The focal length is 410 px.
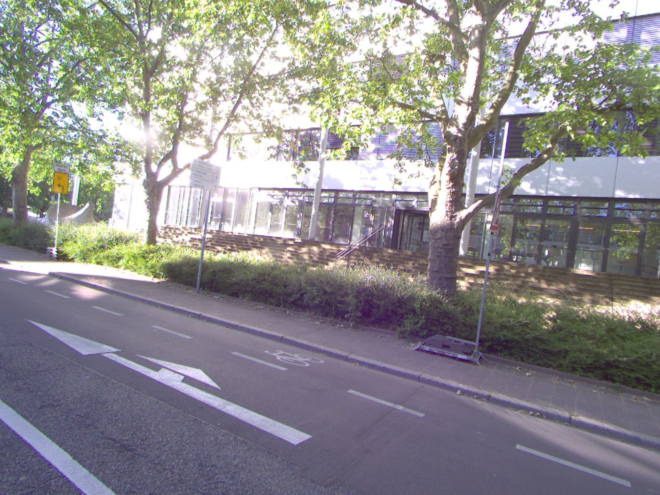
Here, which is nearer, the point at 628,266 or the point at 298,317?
the point at 298,317

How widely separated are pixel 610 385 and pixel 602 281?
8334mm

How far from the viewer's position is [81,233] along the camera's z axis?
15312 millimetres

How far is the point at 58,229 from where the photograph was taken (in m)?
15.7

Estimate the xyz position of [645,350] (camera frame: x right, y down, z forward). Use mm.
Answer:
(5350, 1683, 6975)

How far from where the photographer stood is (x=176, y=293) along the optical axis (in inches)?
427

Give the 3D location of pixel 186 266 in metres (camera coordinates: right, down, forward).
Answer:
(-4.36, 0.55, 12.28)

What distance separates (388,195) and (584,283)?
11.9 meters

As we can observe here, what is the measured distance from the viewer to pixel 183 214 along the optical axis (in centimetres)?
3284

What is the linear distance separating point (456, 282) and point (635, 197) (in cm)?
1323

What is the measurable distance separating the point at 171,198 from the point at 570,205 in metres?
28.2

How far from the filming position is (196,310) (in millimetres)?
8955

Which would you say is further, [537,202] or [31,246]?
[537,202]

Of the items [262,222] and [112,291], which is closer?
[112,291]

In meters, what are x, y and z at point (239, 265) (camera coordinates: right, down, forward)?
(-2.71, 0.53, 12.11)

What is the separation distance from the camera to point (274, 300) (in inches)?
403

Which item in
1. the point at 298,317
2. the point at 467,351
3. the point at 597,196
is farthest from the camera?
the point at 597,196

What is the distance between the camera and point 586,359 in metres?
6.93

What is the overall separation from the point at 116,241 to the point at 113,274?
3.42 m

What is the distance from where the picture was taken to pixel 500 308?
8391 millimetres

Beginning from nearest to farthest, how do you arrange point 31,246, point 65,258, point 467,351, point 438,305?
point 467,351 < point 438,305 < point 65,258 < point 31,246

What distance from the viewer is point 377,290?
29.1 ft

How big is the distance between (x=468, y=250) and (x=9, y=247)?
65.4 ft
